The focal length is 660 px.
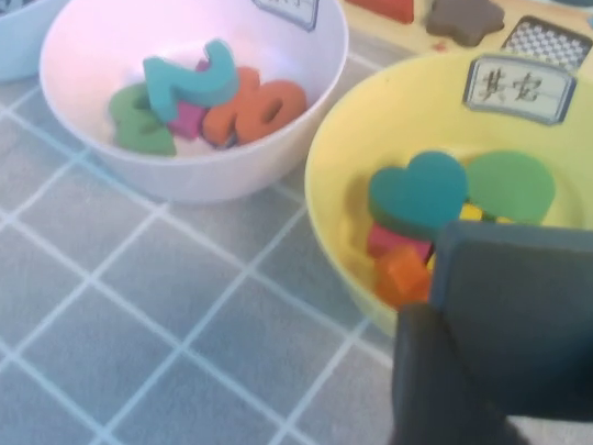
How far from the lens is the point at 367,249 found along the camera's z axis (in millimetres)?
251

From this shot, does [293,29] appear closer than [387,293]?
No

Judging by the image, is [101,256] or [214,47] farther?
[214,47]

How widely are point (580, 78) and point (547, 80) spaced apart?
0.037ft

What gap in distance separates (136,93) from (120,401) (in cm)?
13.4

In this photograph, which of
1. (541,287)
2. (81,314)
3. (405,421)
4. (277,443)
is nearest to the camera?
(405,421)

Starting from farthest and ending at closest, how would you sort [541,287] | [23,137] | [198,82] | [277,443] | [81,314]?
1. [23,137]
2. [198,82]
3. [81,314]
4. [277,443]
5. [541,287]

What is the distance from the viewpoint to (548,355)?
4.63 inches

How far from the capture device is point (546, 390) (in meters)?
0.120

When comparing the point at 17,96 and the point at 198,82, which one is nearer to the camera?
the point at 198,82

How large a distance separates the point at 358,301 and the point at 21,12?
0.611 ft

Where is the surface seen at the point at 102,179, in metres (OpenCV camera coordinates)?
(-0.083, -0.018, 0.284)

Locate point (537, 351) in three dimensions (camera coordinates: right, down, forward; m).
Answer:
(0.042, 0.022, 0.118)

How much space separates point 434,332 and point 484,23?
242 millimetres

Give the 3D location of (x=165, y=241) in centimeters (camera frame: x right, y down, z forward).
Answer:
(-5.3, 0.8, 26.5)

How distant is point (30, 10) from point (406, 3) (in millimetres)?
170

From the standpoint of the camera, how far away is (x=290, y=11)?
0.970 ft

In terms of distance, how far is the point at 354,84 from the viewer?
12.03 inches

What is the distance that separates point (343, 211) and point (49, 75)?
0.415ft

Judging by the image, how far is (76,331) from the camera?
0.246 m

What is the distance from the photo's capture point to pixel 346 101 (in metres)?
0.241

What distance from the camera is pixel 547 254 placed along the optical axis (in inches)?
4.46

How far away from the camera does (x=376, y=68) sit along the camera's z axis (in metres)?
0.310
